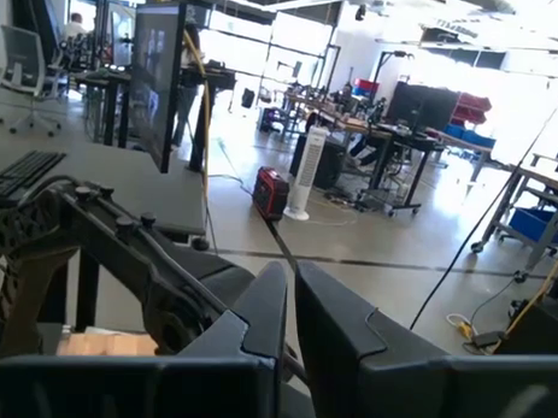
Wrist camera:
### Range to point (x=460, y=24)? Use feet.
18.5 ft

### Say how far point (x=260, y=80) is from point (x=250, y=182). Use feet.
6.4 ft

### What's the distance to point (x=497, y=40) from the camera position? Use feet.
18.2 ft

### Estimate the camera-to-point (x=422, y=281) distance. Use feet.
11.0 ft

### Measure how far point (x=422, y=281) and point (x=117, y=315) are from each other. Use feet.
8.0 ft

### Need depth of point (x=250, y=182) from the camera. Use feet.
14.6 ft

